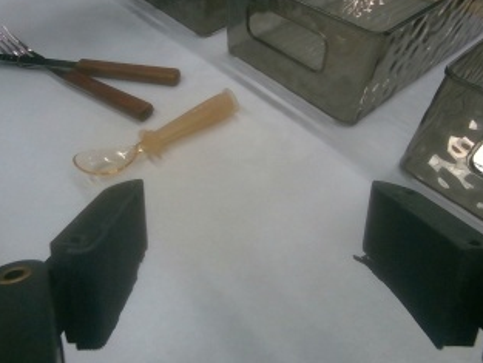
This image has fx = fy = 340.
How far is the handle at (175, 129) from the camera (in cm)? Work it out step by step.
Real span ≈ 8.3 cm
Edge pixels: (140, 147), (236, 100)
Span in the image = √((236 − 140)² + (147 − 100)²) = 107 px
Depth = focal length × real span ÷ span in the image = 340 × 8.3 ÷ 107 = 26.4 cm
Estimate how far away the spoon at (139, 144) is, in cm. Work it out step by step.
Real span ≈ 12.7 cm
Edge pixels: (82, 170), (236, 103)
Span in the image = √((236 − 82)² + (170 − 103)²) = 168 px
Depth = focal length × real span ÷ span in the image = 340 × 12.7 ÷ 168 = 25.7 cm
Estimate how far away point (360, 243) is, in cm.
19.8
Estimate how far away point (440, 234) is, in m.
0.07
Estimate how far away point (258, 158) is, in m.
0.24
